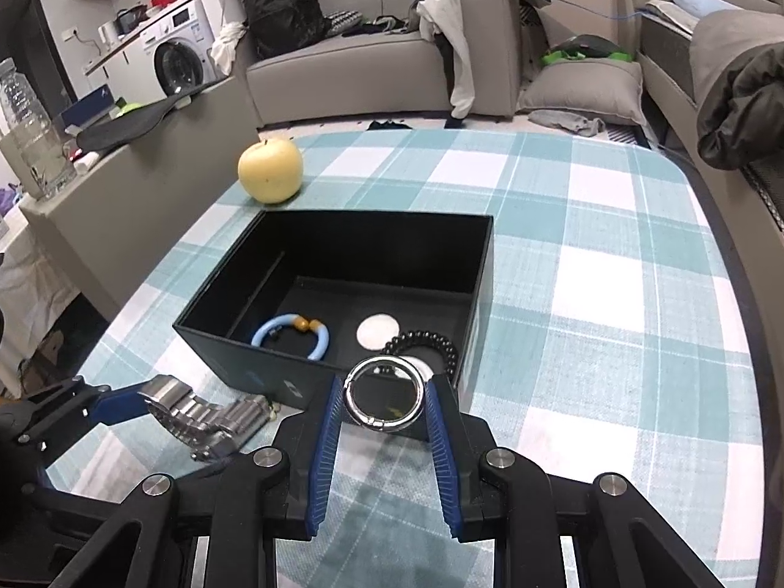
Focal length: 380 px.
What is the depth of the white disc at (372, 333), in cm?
26.2
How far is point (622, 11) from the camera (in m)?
1.077
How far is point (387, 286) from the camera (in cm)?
29.1
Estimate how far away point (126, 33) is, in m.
1.692
